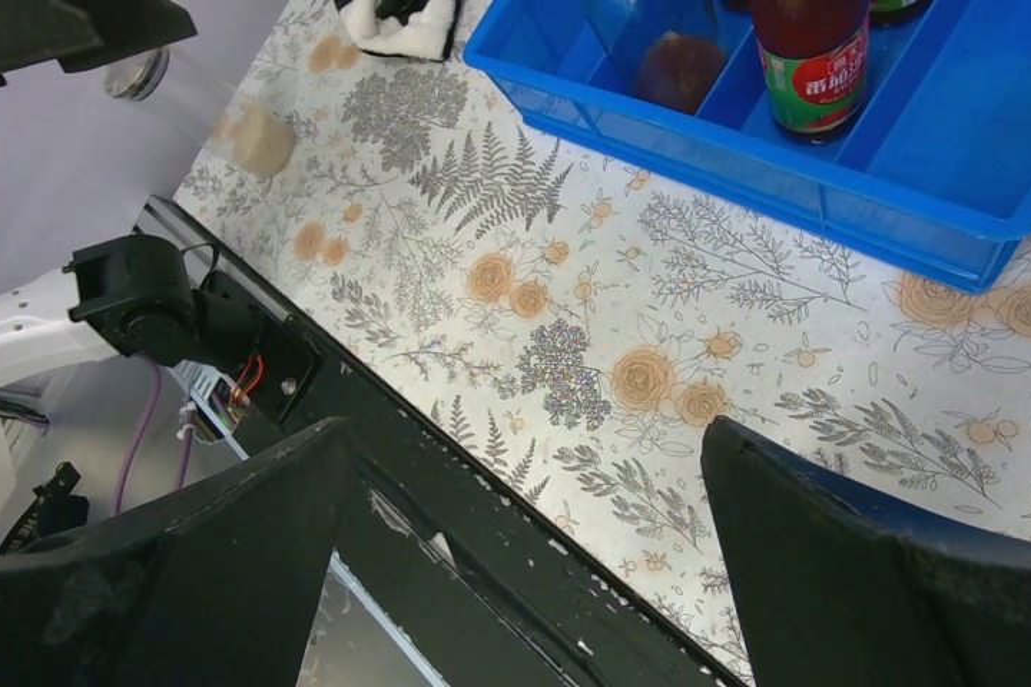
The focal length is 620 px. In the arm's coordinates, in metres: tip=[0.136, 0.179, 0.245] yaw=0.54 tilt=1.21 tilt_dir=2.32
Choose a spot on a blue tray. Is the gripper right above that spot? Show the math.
Blue tray: pixel (993, 128)
Where the gripper would land: (730, 487)
Gap right in the picture ≈ 0.155 m
Gap up in the picture ≈ 0.185 m
Picture right, in the arm's axes = (cos(yaw), sin(yaw)) = (cos(0.54), sin(0.54)) = (0.858, 0.514)
Picture up, in the arm's axes = (-sin(yaw), cos(yaw)) = (-0.514, 0.858)
Move = gap right * picture right + gap up * picture up = 0.155 * (0.858, 0.514) + 0.185 * (-0.514, 0.858) = (0.038, 0.238) m
Target = tip + move = (0.136, 0.179) + (0.038, 0.238) = (0.174, 0.417) m
Distance to move = sqrt(0.038^2 + 0.238^2) = 0.241 m
Lined up (within 0.02 m)? 0.241 >= 0.02, so no
